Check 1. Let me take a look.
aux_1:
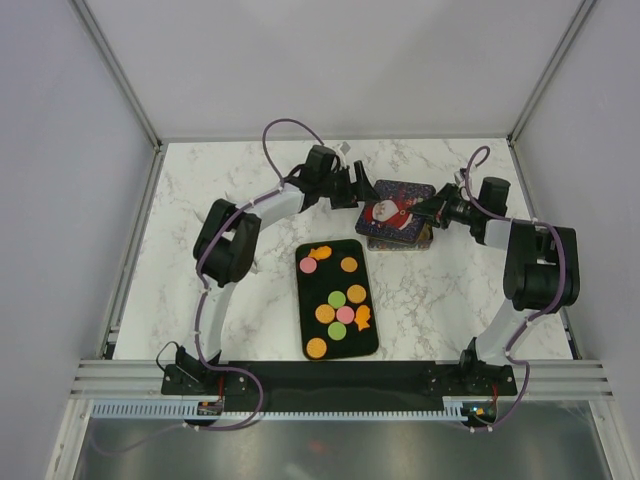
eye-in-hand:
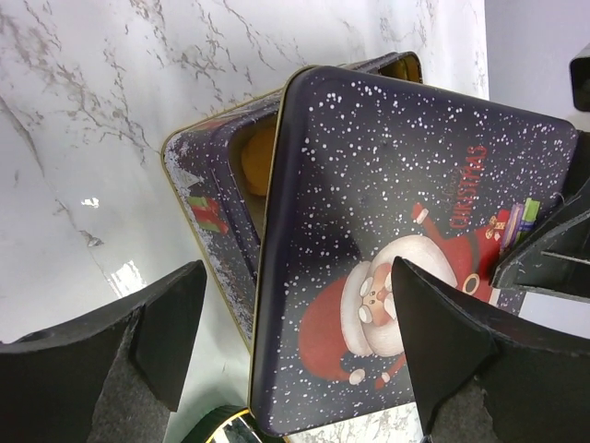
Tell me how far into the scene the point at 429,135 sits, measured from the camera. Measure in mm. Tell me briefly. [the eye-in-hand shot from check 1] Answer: The depth of the point at 429,135 is 149 millimeters.
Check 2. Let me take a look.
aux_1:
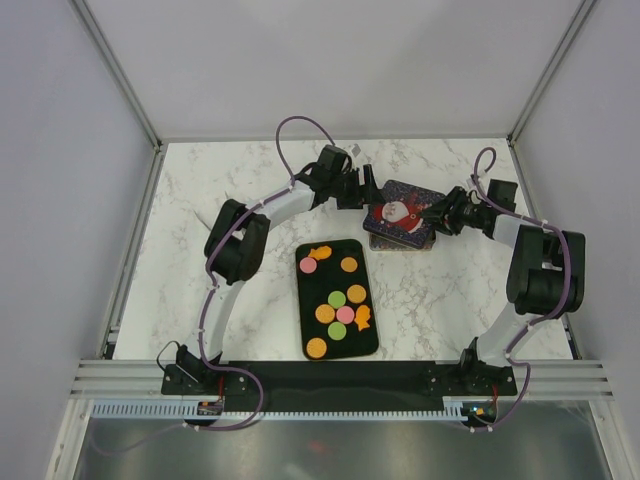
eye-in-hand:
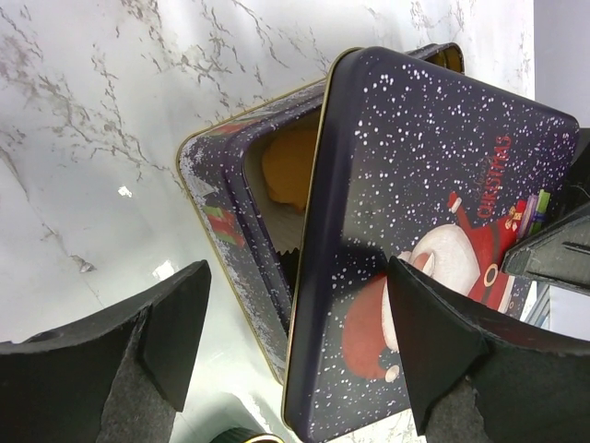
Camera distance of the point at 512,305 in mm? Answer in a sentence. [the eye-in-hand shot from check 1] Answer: The distance from the camera to the point at 512,305 is 224 millimeters.
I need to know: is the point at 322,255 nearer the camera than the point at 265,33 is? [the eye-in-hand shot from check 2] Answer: yep
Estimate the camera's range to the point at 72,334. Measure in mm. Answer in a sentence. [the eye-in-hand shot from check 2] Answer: The z-distance from the camera to the point at 72,334 is 74 millimeters.
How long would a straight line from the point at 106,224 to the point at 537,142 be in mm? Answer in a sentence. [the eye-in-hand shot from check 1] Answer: The straight-line distance between the point at 106,224 and the point at 537,142 is 219 millimeters.
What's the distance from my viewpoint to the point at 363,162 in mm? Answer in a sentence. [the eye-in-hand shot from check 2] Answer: The distance from the camera to the point at 363,162 is 135 millimeters.
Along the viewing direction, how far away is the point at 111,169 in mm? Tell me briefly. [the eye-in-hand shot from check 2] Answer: The depth at the point at 111,169 is 149 millimeters.
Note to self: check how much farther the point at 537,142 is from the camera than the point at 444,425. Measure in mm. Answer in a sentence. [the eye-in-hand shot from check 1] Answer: The range offset of the point at 537,142 beyond the point at 444,425 is 94 millimeters.
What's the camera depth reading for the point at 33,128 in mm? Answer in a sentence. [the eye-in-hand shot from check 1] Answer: The point at 33,128 lies at roughly 139 millimeters from the camera.
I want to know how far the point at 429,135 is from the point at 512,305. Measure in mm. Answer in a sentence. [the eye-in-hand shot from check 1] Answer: The point at 512,305 lies at a distance from the point at 429,135 of about 140 millimeters.
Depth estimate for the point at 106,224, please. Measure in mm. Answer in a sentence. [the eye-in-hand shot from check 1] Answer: The point at 106,224 has a depth from the camera of 162 millimeters.
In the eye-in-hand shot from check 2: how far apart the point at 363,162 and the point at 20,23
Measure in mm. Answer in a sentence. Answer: The point at 20,23 lies at a distance from the point at 363,162 of about 129 millimeters.
